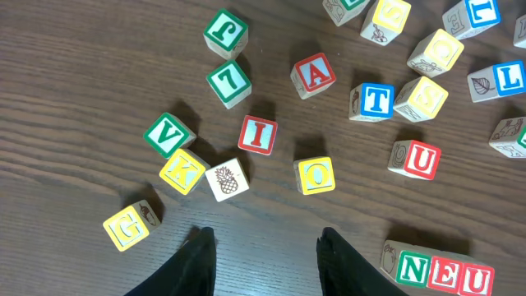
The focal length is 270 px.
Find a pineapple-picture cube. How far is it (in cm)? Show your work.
Pixel: (225, 176)
Edges: (211, 187), (243, 172)
Size in the image = √((243 − 211)² + (187 − 172)²) = 35 px
Physical size ≈ 3.1 cm
Depth = focal length × physical size / size in the image = 270 × 3.1 / 35 = 23.9 cm
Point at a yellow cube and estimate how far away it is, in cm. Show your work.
Pixel: (185, 168)
Edges: (172, 186), (195, 155)
Size in the image = √((195 − 172)² + (186 − 155)²) = 39 px
Physical size ≈ 3.2 cm
Depth = focal length × physical size / size in the image = 270 × 3.2 / 39 = 22.2 cm
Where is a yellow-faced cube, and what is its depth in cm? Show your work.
Pixel: (134, 222)
Edges: (122, 209), (141, 239)
Size in the image = √((141 − 122)² + (239 − 209)²) = 36 px
Physical size ≈ 3.0 cm
Depth = focal length × physical size / size in the image = 270 × 3.0 / 36 = 22.5 cm
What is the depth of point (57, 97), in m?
0.257
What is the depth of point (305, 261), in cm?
26.4
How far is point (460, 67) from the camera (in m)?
0.277
